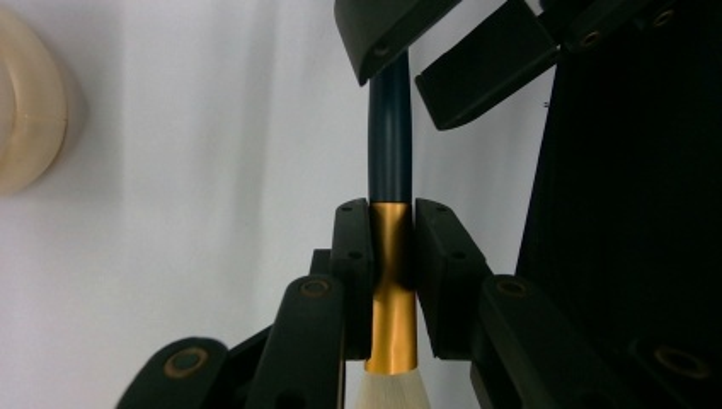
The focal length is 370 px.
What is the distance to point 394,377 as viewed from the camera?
9.2 cm

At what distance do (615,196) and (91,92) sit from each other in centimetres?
30.5

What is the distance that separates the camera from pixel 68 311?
0.704 feet

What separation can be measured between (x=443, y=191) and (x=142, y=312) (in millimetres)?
192

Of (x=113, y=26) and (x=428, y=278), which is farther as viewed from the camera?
(x=113, y=26)

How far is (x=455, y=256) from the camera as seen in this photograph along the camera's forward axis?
0.073 m

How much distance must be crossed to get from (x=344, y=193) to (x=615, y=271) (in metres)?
0.178

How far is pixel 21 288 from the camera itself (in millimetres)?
211

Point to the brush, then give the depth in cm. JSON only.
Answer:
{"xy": [390, 154], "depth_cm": 8.9}

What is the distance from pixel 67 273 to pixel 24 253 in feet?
0.081

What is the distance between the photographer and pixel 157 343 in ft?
0.727

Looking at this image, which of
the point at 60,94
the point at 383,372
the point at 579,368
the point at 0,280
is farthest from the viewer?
the point at 0,280

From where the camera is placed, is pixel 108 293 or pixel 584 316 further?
pixel 584 316

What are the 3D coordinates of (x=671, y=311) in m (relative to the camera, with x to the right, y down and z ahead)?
(0.199, 0.068, 0.234)

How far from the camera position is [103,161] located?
202mm

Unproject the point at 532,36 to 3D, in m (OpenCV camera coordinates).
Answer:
(0.049, -0.049, 0.106)

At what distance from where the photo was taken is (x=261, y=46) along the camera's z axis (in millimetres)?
197

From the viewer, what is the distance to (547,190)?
0.221m
